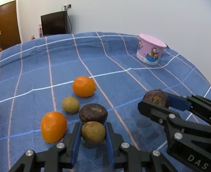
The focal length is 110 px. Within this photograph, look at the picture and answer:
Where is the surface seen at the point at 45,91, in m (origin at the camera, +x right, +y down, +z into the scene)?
(-0.117, 0.008, 0.178)

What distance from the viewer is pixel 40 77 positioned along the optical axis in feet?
0.691

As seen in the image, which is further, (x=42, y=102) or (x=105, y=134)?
(x=42, y=102)

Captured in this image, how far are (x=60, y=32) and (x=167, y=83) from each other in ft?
5.337

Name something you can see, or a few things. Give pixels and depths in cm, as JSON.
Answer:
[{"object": "dark brown fruit", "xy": [93, 113], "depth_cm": 12.7}, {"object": "small yellow-green fruit", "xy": [93, 132], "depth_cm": 9.7}]

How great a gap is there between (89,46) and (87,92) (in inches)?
8.04

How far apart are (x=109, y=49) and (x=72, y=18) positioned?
4.580 feet

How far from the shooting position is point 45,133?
0.097 m

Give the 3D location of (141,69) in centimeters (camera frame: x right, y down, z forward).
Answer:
(10.4, -5.0, 28.9)

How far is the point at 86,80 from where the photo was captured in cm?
17.1

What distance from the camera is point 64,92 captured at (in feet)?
0.598

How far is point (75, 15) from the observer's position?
48.12 inches

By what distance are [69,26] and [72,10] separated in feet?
0.928

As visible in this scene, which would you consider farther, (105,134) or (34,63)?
(34,63)

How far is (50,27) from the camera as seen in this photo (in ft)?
4.616

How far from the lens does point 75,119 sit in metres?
0.141

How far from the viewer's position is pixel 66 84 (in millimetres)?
201

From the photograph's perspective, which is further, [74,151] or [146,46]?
[146,46]
